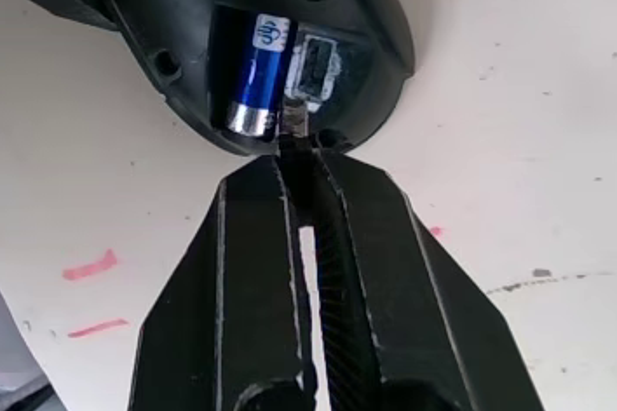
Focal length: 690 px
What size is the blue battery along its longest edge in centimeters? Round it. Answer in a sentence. I'd guess 3 cm.
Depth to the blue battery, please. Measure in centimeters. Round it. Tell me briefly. Roughly 16 cm.
